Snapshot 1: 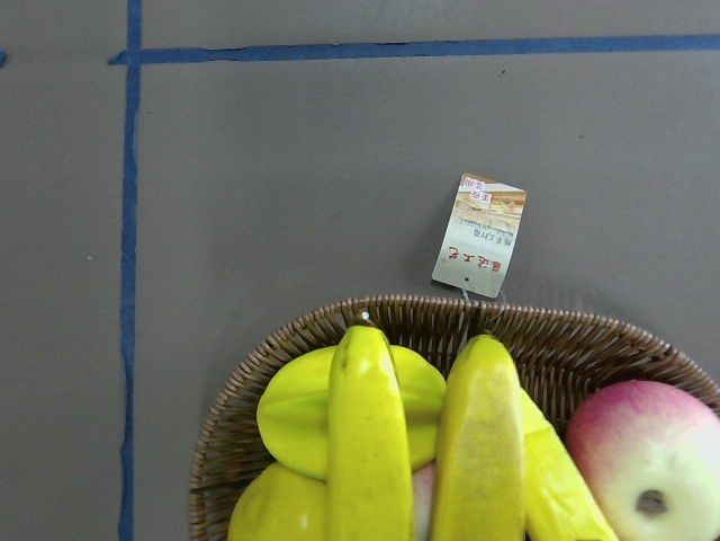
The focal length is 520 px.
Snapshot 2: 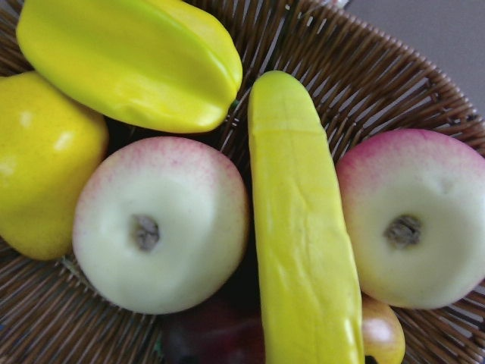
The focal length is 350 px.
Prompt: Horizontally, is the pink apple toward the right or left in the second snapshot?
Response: Left

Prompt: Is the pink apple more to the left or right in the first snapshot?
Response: Right

